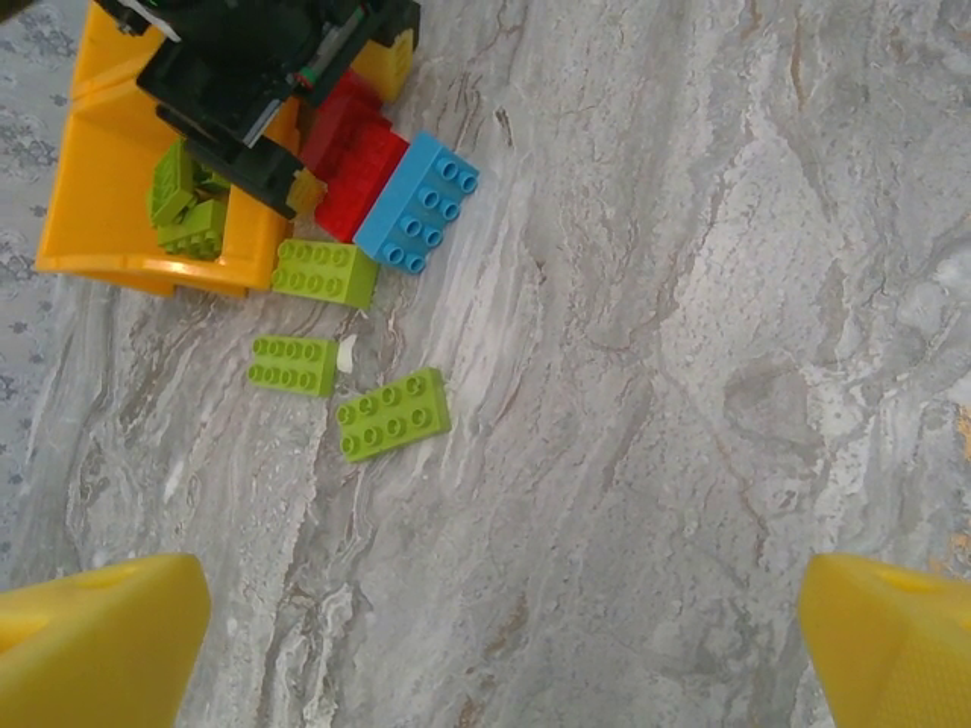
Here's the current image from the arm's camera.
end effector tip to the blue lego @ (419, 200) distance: 22 centimetres
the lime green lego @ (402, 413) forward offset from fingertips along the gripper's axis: 18 centimetres
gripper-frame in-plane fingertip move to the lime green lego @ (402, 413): Left 5 centimetres and down 8 centimetres
